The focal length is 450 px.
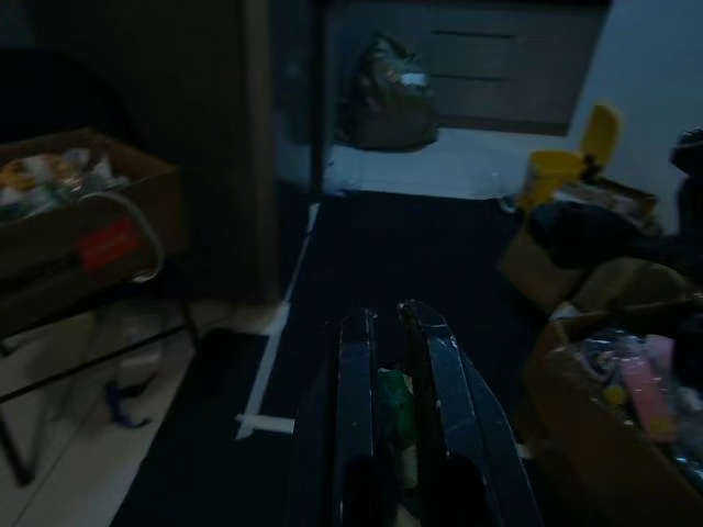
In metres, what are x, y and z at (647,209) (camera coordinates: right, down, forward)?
(0.825, -0.148, 1.245)

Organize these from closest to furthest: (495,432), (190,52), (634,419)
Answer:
(495,432) < (634,419) < (190,52)

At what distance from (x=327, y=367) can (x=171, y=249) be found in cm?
83.0

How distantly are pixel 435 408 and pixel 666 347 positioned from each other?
892 millimetres

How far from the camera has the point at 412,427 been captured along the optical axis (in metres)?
0.080

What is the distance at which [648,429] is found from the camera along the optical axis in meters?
0.683

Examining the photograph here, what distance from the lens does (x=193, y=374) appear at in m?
1.061

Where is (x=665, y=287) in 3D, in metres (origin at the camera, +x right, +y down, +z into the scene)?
(0.725, 0.060, 1.033)

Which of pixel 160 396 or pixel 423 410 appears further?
pixel 160 396

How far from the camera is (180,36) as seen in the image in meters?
0.902

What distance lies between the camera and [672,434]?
2.213ft

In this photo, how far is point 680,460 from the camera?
667 millimetres

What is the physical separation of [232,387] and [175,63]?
28.43 inches

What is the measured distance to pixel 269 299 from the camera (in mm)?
1260

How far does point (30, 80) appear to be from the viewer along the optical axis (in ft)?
2.851

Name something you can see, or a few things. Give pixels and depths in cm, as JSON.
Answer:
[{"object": "small green scrap", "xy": [392, 397], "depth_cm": 8.5}]

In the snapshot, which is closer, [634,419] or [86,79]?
[634,419]
